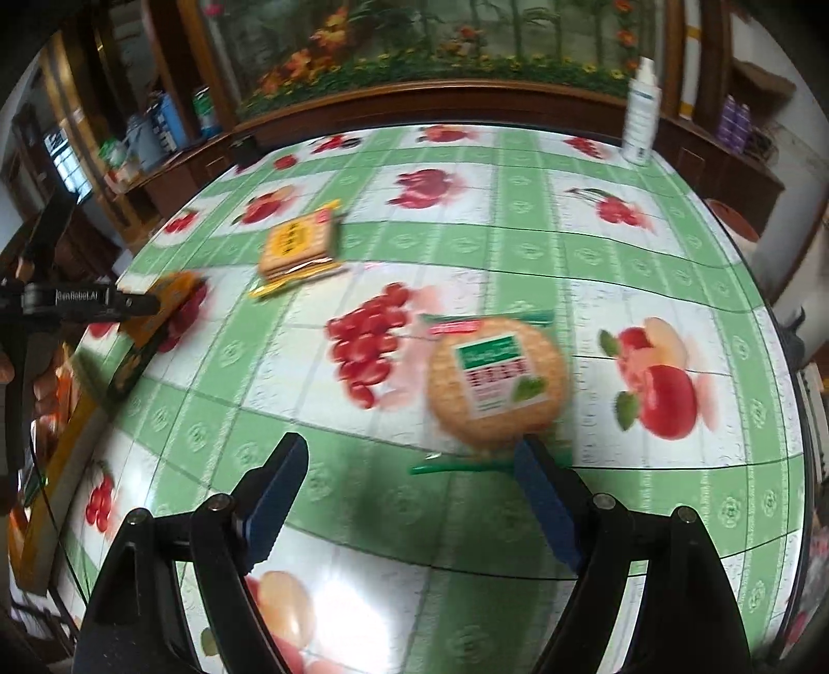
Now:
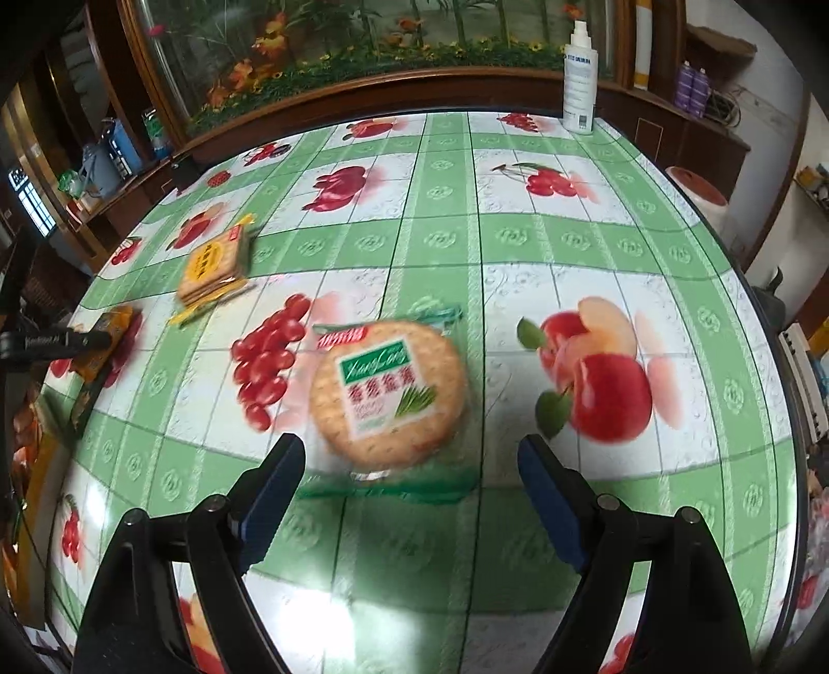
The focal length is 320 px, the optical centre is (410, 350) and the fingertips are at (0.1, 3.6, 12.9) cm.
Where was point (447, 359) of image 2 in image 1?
[550, 356]
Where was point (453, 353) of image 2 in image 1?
[555, 352]
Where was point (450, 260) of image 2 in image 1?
[538, 270]
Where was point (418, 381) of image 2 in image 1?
[530, 372]
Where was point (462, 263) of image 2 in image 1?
[549, 275]
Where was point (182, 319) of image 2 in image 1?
[262, 293]
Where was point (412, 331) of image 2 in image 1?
[519, 329]
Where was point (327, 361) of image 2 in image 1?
[443, 347]
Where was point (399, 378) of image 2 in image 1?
[514, 368]
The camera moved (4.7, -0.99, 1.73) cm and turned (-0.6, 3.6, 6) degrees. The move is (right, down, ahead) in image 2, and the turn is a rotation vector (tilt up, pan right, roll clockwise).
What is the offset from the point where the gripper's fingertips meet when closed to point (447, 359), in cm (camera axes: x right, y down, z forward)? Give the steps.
Same point in image 1: (550, 356)
Lens distortion: too large to triangulate
Depth ≈ 14.2 cm
Right of the camera = (x − centre x) × depth / focal length = (447 − 410) × 14.2 / 320 = 1.6 cm
Down from the camera = (y − centre y) × depth / focal length = (359 − 350) × 14.2 / 320 = 0.4 cm
From the fingertips = (right, down, depth) − fingertips = (1.6, 0.4, 14.2) − (0.1, 3.6, 12.9) = (1.5, -3.2, 1.3) cm
Between the fingers? no
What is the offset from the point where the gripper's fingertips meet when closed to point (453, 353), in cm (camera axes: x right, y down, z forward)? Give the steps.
Same point in image 1: (555, 352)
Lens distortion: too large to triangulate
Depth ≈ 14.3 cm
Right of the camera = (x − centre x) × depth / focal length = (453 − 410) × 14.3 / 320 = 1.9 cm
Down from the camera = (y − centre y) × depth / focal length = (353 − 350) × 14.3 / 320 = 0.1 cm
From the fingertips = (right, down, depth) − fingertips = (1.9, 0.1, 14.3) − (0.1, 3.6, 12.9) = (1.8, -3.5, 1.4) cm
Between the fingers? no
